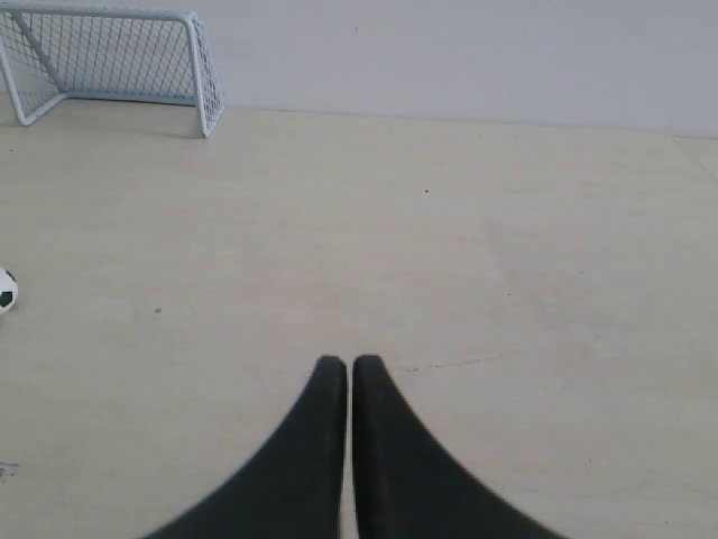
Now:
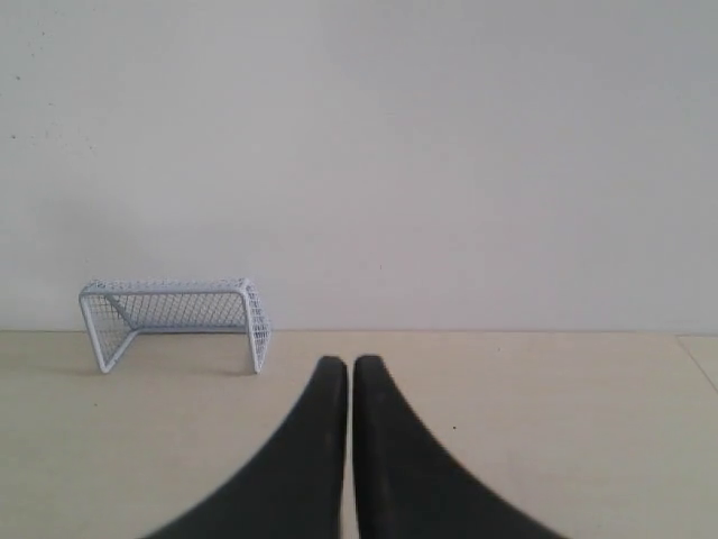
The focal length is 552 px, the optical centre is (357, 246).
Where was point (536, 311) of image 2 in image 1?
[527, 98]
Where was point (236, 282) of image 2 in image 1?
[180, 11]
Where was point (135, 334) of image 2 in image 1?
[63, 96]
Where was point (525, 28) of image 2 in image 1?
out of view
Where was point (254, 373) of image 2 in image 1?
[202, 136]
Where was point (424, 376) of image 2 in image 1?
[396, 152]
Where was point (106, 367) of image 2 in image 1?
[26, 119]
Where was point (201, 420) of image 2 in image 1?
[136, 171]
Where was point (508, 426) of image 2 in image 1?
[487, 194]
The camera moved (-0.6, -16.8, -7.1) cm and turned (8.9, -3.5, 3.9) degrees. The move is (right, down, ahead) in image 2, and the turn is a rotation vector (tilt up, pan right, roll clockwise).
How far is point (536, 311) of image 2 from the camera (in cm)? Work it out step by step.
Same point in image 1: (527, 98)
Lens distortion: small
Corrected for the turn = (527, 98) rotated by (-8.9, 3.5, -3.9) degrees = (551, 173)
Disparity in y = 173 - 311 = -138 px
Pixels from centre = 173 - 246 = -73 px
Depth = (focal length × move down - pixels from centre × move ahead) / disparity = (552 × (-16.8) - (-73) × (-7.1)) / (-138) = (-9273.6 - 518.3) / (-138) = -9791.9 / (-138) = 71.0 cm
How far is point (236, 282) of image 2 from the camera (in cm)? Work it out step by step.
Same point in image 1: (180, 11)
Lens distortion: small
Corrected for the turn = (180, 11) rotated by (-8.9, 3.5, -3.9) degrees = (213, 120)
Disparity in y = 120 - 282 = -162 px
Pixels from centre = 120 - 246 = -126 px
Depth = (focal length × move down - pixels from centre × move ahead) / disparity = (552 × (-16.8) - (-126) × (-7.1)) / (-162) = (-9273.6 - 894.6) / (-162) = -10168.2 / (-162) = 62.8 cm
